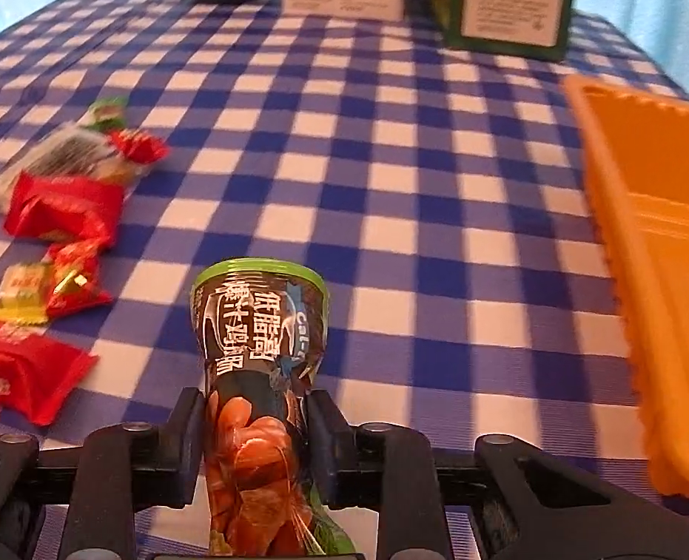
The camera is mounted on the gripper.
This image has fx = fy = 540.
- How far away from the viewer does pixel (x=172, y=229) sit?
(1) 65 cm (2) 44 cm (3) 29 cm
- 3
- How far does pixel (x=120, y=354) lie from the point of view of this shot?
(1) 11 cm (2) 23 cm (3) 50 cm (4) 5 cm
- 2
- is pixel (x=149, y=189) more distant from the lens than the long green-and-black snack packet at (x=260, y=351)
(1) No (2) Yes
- 2
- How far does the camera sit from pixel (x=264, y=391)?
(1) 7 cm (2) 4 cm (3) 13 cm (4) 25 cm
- 3
